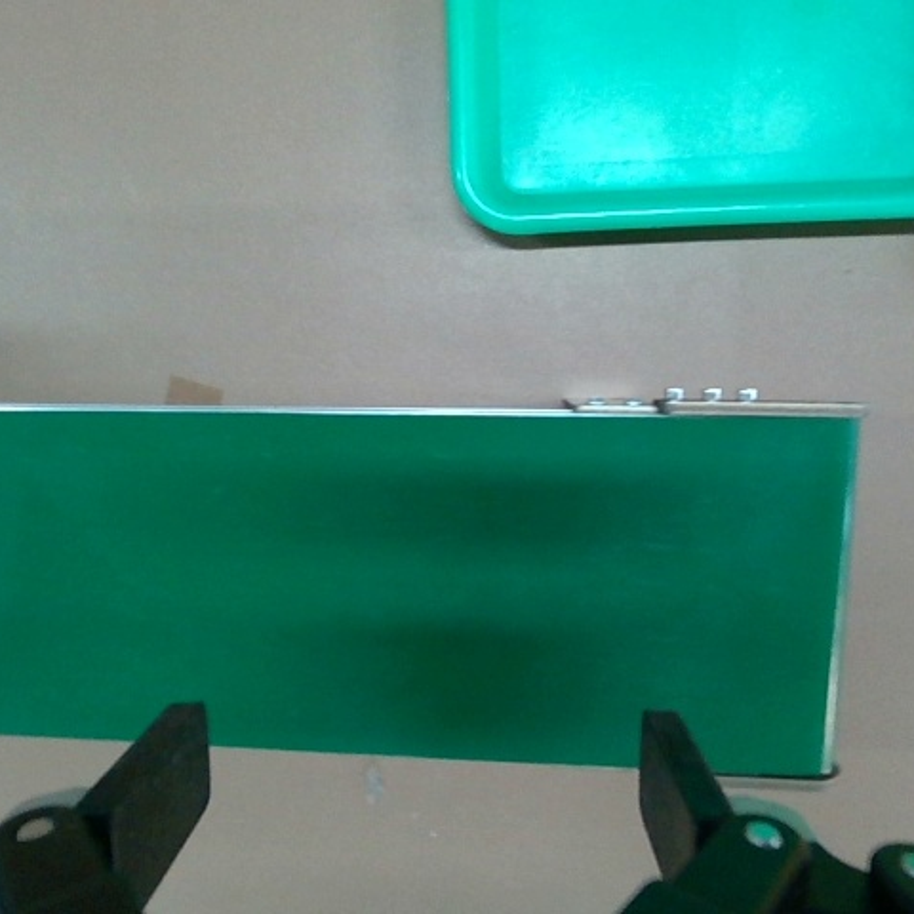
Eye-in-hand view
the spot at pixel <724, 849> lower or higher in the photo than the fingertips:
lower
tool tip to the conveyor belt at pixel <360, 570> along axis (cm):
14
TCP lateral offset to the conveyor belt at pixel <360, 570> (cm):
left: 4
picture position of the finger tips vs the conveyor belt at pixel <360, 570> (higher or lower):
lower
